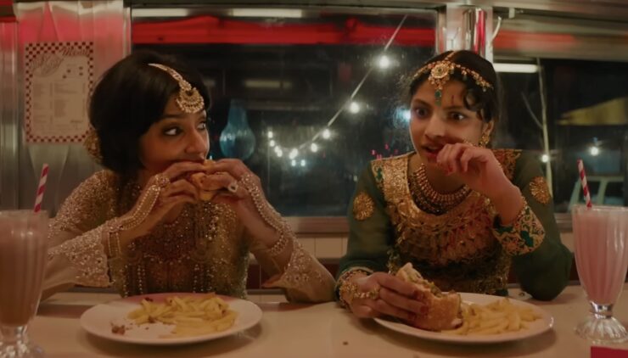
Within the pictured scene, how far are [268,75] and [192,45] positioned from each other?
1.57 feet

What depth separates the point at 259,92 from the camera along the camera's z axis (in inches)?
127

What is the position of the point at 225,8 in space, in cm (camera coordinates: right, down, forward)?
(-52, -99, 315)

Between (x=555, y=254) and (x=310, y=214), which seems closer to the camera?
(x=555, y=254)

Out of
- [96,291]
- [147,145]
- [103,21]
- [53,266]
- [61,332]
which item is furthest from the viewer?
[103,21]

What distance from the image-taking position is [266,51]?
127 inches

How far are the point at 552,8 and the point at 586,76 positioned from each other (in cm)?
61

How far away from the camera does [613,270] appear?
115 centimetres

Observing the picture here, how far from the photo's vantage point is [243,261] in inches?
69.7

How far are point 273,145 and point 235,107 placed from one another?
320mm

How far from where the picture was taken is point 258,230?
1.52 meters

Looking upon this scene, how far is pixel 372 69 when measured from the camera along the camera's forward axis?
3291 mm

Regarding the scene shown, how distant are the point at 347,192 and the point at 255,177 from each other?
1819mm

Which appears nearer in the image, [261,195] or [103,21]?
[261,195]

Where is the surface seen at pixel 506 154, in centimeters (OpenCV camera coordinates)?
(63, -8, 178)

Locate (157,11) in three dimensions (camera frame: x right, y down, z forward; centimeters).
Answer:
(-91, -97, 314)

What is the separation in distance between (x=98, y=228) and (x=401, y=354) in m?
0.88

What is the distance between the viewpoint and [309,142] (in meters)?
3.28

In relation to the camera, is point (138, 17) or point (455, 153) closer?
point (455, 153)

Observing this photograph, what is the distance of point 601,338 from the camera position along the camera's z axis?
1.11 meters

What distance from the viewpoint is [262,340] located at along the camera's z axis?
3.67ft

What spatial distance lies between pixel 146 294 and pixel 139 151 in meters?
0.46

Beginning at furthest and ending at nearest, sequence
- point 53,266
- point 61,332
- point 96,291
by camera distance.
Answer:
point 96,291 → point 53,266 → point 61,332
